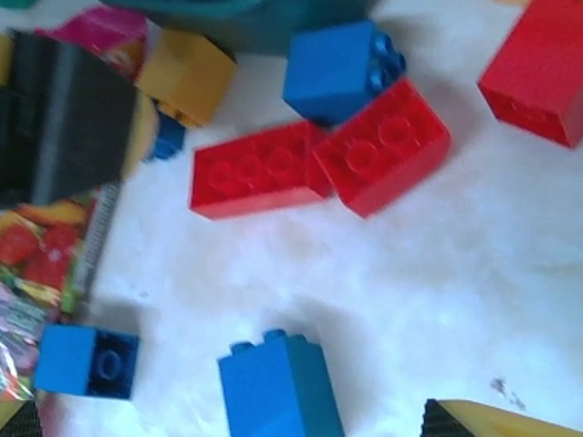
1. Find the depth of the surface at 543,38.
About 21.0 centimeters.
2. Depth estimate for the surface at 19,294, please.
Maybe 30.6 centimeters.
3. camera to the surface at 110,416 distance pls
It's about 29.7 centimeters away.
4. Depth estimate for the surface at 554,385, please.
About 20.7 centimeters from the camera.
5. Can you measure the surface at 289,234 to the surface at 182,23?
I'd say 11.4 centimeters.
